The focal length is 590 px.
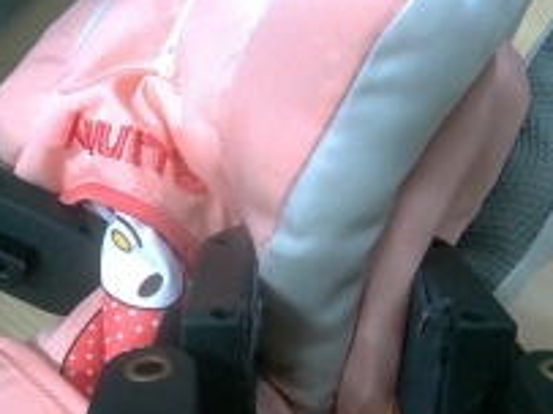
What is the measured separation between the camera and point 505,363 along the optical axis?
0.07 m

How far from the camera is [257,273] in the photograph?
8.7cm

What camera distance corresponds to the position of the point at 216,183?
0.09 meters

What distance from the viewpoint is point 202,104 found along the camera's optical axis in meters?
0.09

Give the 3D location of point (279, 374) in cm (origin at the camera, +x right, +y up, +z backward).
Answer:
(0.0, -2.6, -9.0)

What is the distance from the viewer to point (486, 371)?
73 mm

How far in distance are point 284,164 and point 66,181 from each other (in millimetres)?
39

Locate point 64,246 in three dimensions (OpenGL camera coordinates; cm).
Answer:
(-3.4, -0.6, -9.3)

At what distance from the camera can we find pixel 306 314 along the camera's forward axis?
8.6 cm

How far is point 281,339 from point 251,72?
39 millimetres

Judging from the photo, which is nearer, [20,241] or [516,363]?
[516,363]

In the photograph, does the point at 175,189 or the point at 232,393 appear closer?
the point at 232,393

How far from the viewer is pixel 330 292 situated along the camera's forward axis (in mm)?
85

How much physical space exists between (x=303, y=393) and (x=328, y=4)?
0.185 feet

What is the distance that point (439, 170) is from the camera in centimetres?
8.8

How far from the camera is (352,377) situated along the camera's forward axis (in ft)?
0.30

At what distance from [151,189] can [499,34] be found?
0.05m

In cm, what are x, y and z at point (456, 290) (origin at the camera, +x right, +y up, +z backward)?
(2.4, -1.1, -8.1)

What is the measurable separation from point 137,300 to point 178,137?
0.084ft

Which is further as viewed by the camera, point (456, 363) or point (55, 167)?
point (55, 167)
